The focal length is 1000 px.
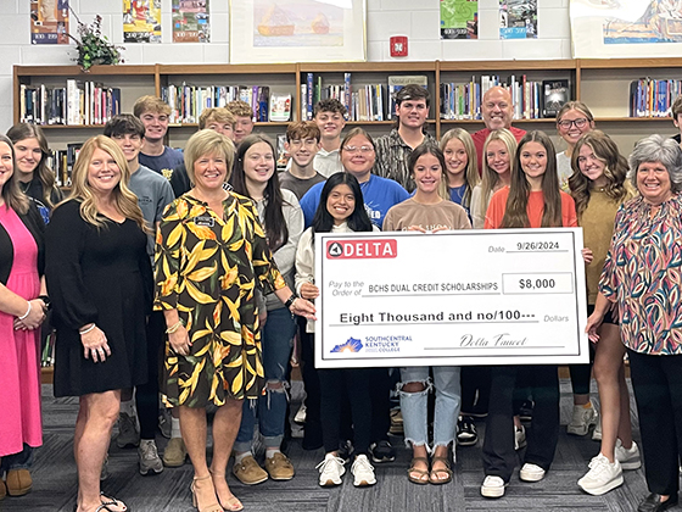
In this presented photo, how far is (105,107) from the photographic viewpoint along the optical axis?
24.2ft

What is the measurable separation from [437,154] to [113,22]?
3859 millimetres

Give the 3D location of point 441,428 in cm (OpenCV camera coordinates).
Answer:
(47, 81, 466)

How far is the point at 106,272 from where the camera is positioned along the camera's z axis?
4.09 m

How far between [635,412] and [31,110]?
15.3 ft

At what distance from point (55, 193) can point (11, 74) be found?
303 centimetres

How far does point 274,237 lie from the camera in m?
4.63

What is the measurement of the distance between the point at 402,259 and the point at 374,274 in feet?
0.48

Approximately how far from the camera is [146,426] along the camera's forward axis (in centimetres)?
498

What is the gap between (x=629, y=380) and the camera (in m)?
6.63

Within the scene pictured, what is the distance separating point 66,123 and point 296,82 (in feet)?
5.46

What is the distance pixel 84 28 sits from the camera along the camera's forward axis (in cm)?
747

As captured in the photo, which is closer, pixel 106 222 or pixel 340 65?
pixel 106 222

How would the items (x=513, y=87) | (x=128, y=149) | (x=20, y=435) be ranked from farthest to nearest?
1. (x=513, y=87)
2. (x=128, y=149)
3. (x=20, y=435)

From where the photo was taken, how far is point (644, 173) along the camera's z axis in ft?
12.8

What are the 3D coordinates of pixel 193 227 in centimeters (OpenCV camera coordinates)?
(-60, -12, 413)

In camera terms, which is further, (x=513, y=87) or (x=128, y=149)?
(x=513, y=87)

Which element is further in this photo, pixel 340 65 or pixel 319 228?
pixel 340 65

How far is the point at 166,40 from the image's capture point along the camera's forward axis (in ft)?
24.7

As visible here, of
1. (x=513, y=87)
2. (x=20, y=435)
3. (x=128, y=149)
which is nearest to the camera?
(x=20, y=435)

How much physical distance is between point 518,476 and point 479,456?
0.38 meters

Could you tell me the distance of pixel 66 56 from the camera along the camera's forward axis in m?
7.54

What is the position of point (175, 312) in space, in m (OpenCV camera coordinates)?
(-0.67, 0.23, 4.15)
